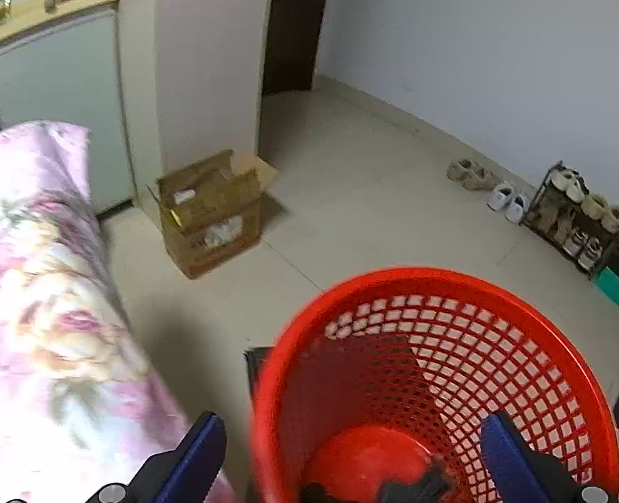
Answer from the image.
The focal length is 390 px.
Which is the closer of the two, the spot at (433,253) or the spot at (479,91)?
Going with the spot at (433,253).
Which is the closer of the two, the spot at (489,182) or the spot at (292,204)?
Going with the spot at (292,204).
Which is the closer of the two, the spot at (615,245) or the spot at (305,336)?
Going with the spot at (305,336).
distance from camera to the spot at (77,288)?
I'd estimate 0.6 ft.
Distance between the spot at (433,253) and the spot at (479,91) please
That's roughly 3.1 ft.
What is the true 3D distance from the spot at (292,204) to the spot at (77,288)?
About 3.9 ft.
